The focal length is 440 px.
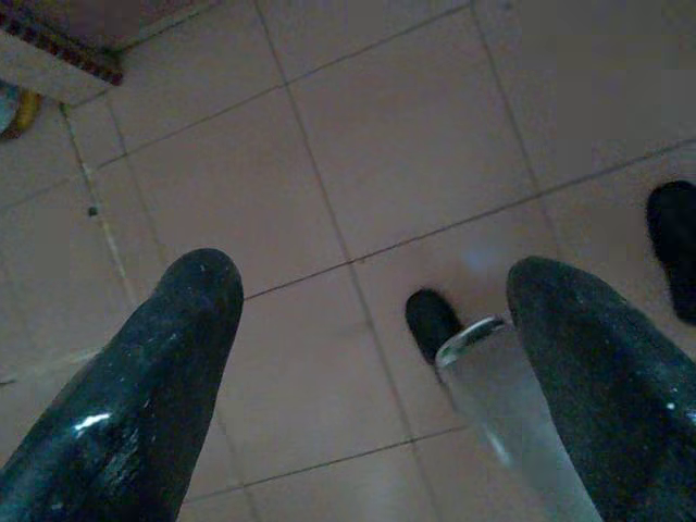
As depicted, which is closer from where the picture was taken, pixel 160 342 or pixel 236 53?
pixel 160 342

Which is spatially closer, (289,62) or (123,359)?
(123,359)

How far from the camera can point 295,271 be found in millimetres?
683

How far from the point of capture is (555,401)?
84 millimetres

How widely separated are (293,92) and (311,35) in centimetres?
8.9

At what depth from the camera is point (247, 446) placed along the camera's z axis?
2.354 feet

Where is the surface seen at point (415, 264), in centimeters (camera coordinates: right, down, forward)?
(9.4, 0.8, 65.4)

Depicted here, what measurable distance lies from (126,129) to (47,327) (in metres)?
0.38

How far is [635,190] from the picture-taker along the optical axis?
1.965 ft

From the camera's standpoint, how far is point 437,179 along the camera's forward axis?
639mm

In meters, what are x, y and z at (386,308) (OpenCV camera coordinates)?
(0.051, 0.074, 0.665)

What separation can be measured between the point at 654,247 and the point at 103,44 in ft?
2.81

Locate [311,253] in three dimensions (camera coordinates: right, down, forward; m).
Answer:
(-0.063, -0.009, 0.676)

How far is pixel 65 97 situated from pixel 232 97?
0.28 m

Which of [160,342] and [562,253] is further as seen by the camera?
[562,253]

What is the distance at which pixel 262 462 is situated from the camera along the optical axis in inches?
28.15

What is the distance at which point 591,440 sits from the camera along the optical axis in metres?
0.07

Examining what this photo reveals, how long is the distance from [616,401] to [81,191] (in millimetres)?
843

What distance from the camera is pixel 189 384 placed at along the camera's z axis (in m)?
0.07

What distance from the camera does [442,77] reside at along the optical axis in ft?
2.06

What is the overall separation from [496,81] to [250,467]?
71.1cm
